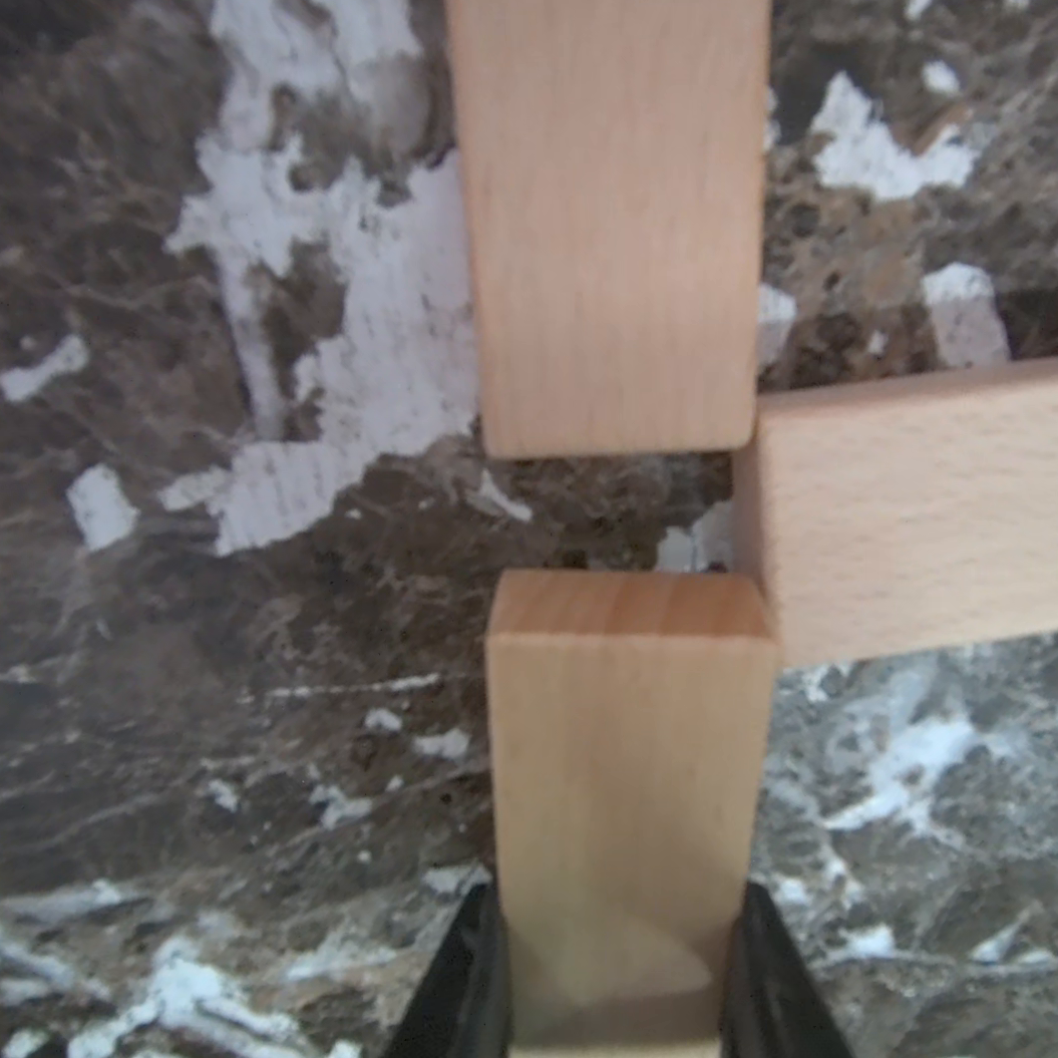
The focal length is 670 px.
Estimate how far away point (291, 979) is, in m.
0.108
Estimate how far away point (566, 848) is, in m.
0.078
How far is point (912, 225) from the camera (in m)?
0.080
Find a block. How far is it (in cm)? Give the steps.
Pixel: (624, 752)
Opposite edges: (496, 856), (749, 856)
Span in the image = 749 − 496 = 253 px
Real span ≈ 3.0 cm
Distance = focal length × real span ÷ span in the image = 670 × 3.0 ÷ 253 = 7.9 cm
